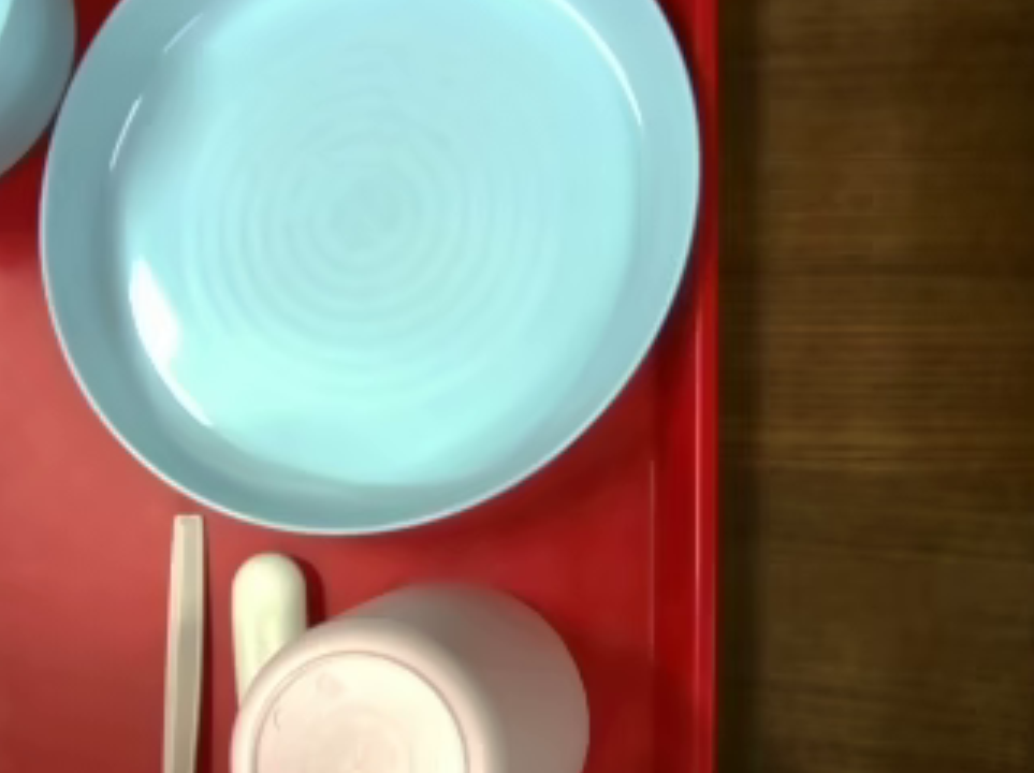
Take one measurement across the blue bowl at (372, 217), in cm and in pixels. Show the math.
Actual span ~ 18.3 cm
Edge pixels: (43, 239), (690, 239)
Apparent span = 690 - 43 = 647 px
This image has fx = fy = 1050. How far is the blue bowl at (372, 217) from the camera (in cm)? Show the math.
Distance = focal length * actual span / apparent span = 1050 * 18.3 / 647 = 29.7 cm
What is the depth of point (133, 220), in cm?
31.2
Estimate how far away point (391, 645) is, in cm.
20.4
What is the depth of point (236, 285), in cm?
30.7
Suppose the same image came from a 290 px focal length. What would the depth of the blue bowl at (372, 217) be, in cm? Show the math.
Distance = focal length * actual span / apparent span = 290 * 18.3 / 647 = 8.2 cm
